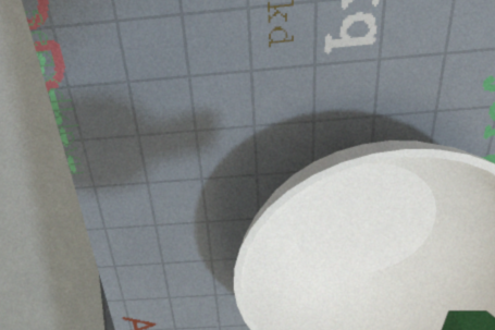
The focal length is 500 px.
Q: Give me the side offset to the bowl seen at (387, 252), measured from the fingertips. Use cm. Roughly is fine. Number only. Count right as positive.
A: +8
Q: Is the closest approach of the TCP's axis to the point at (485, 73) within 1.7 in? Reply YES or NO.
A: NO.
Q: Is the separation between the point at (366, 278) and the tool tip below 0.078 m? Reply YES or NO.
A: NO.
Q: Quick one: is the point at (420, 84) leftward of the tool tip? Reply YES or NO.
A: NO.
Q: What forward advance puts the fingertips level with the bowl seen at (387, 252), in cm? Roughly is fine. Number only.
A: 11
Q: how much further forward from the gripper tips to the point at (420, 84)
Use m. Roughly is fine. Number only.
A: 0.11
